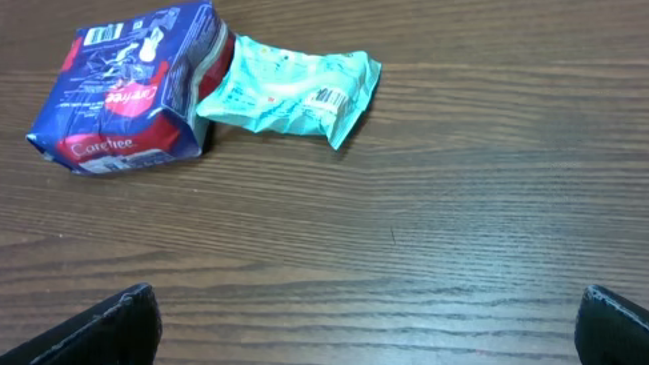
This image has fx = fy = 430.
sideways and up-down TCP shift to the barcode at column 100, row 33: Left 22 centimeters; up 1 centimeter.
approach-axis distance from fingertips to the barcode at column 100, row 33: 28 centimeters.
